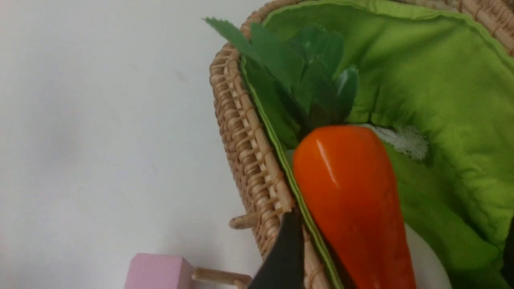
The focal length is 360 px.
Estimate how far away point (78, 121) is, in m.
0.340
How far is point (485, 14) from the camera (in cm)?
19.1
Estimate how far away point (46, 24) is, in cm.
41.4
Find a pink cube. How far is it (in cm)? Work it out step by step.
Location: (158, 271)
Edges: (128, 271), (192, 271)
Size in the image = 192 - 128 = 64 px
True size: about 4.2 cm
Distance from the camera = focal length * true size / size in the image = 360 * 4.2 / 64 = 23.6 cm
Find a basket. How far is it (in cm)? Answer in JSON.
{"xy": [265, 194], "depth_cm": 16.4}
